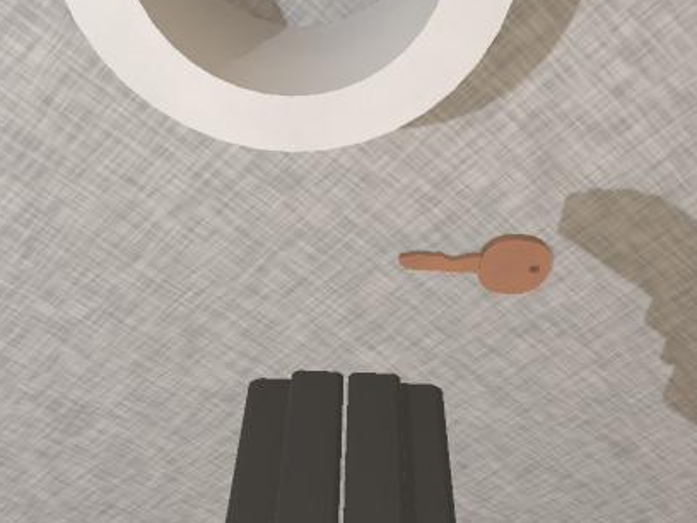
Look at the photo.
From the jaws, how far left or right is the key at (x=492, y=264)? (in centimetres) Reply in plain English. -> Relative to the jaws, the side-to-side position of the key at (x=492, y=264) is 5.3 centimeters to the right.
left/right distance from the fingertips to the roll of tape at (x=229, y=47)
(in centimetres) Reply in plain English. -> The left/right displacement of the roll of tape at (x=229, y=47) relative to the tool tip is 3.5 centimeters to the left.
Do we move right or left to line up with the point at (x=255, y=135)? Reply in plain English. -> With respect to the fingers, the point at (x=255, y=135) is located on the left.
